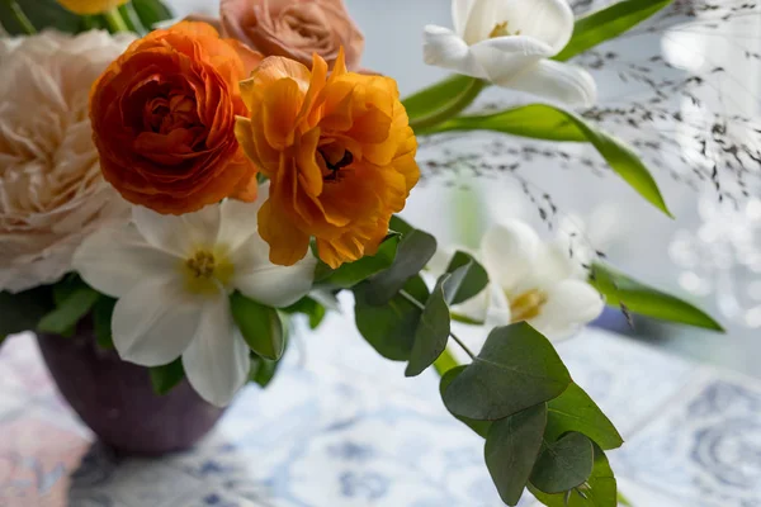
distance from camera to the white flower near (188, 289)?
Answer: Roughly 60.3 cm
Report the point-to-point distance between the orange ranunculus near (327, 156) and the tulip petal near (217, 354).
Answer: Roughly 13.3 cm
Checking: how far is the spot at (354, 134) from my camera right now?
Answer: Roughly 50.2 cm
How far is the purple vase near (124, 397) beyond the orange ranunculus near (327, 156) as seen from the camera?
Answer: Roughly 18.3 cm
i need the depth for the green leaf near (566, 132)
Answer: Roughly 63.2 cm
